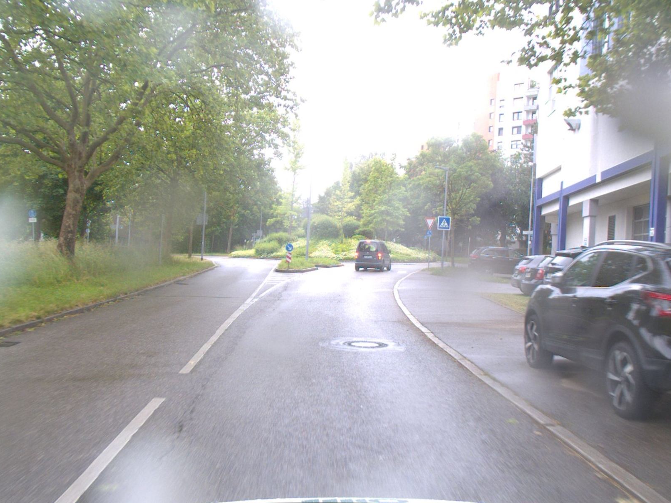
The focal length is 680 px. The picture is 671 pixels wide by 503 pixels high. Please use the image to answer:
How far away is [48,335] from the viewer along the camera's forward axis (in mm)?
11107

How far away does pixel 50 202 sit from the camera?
119ft

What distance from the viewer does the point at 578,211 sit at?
42.2 meters

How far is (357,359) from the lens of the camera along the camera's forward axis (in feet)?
31.2

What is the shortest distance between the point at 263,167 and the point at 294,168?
2499cm

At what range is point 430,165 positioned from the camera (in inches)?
1909

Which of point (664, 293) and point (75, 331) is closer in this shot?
point (664, 293)

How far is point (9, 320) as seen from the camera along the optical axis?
11690 mm

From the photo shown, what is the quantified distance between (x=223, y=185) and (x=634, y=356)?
108 ft

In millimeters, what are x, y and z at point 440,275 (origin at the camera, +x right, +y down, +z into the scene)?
(6128, 1323, 39482)

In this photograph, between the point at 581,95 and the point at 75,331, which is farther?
the point at 581,95

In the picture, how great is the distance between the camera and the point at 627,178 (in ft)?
96.4

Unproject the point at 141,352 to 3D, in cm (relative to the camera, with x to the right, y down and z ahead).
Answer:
(-279, 138, 967)

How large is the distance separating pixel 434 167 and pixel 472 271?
10.3 meters

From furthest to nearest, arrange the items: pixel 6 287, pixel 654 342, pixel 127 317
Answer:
pixel 6 287, pixel 127 317, pixel 654 342

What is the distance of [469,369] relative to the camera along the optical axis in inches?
350

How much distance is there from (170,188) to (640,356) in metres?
33.3

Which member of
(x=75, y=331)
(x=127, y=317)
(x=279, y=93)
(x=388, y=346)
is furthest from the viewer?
(x=279, y=93)

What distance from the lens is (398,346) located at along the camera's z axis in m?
11.0

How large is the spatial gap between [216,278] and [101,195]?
39.9 feet

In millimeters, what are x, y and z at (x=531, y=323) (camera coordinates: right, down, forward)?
(2675, 933, 9302)

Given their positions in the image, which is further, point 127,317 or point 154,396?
point 127,317

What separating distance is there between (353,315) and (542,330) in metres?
7.37
